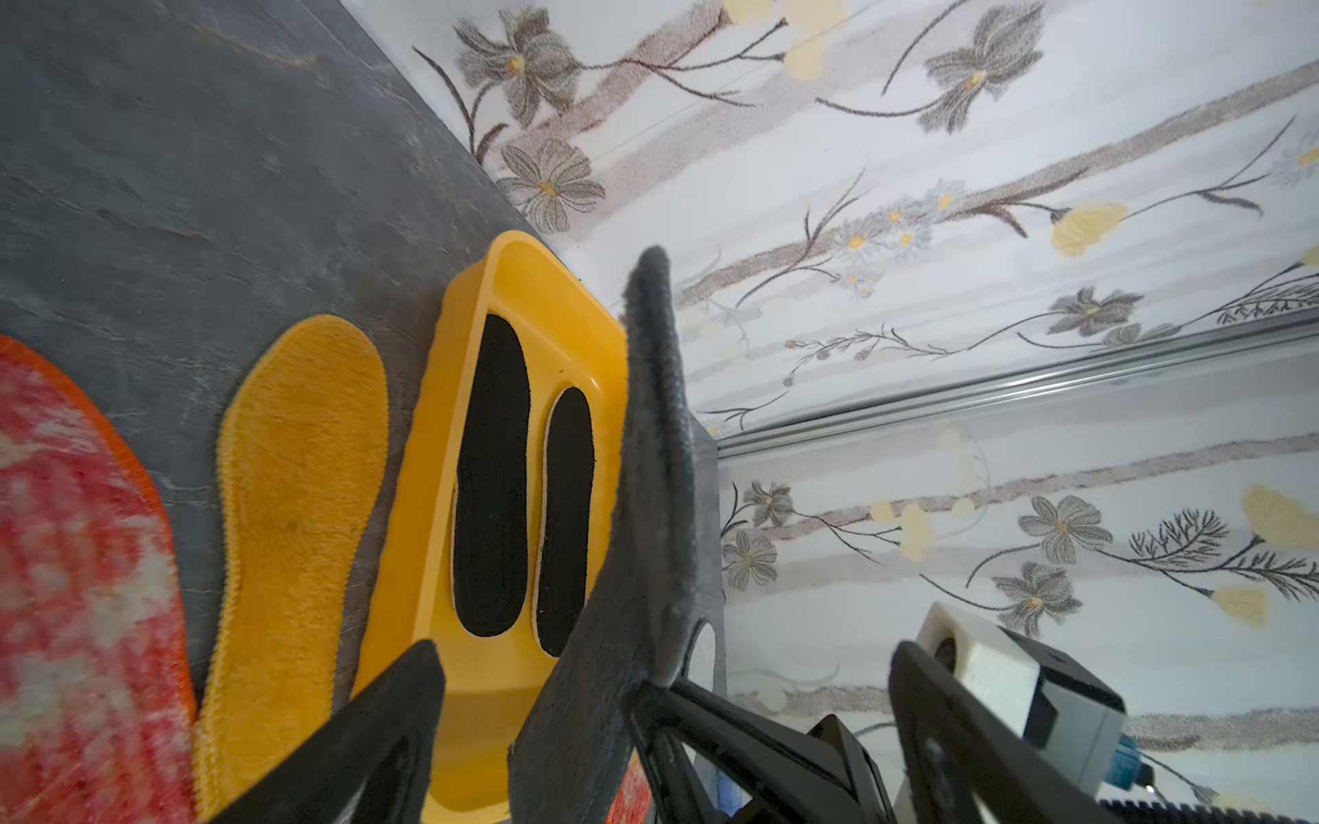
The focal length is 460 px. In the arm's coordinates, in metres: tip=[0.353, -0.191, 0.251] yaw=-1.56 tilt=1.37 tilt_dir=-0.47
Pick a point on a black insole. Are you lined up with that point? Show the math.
Black insole: at (492, 456)
Where the gripper would land if it went straight down: (129, 697)
Offset right in the image ≈ 0.129 m
Offset up in the image ≈ 0.152 m
Image right, in the arm's axes = (cos(yaw), sin(yaw)) = (cos(-1.56), sin(-1.56)) = (0.011, -1.000)
Image up, in the arm's axes = (-sin(yaw), cos(yaw)) = (1.000, 0.011)
Move = offset right × image right + offset up × image up = 0.129 × (0.011, -1.000) + 0.152 × (1.000, 0.011) = (0.153, -0.127) m
Goal = tip + move = (0.353, -0.191) + (0.153, -0.127) = (0.506, -0.318) m
Length of the move = √(0.153² + (-0.127)²) = 0.199 m
Lined up (within 0.02 m)? 0.199 ≥ 0.02, so no
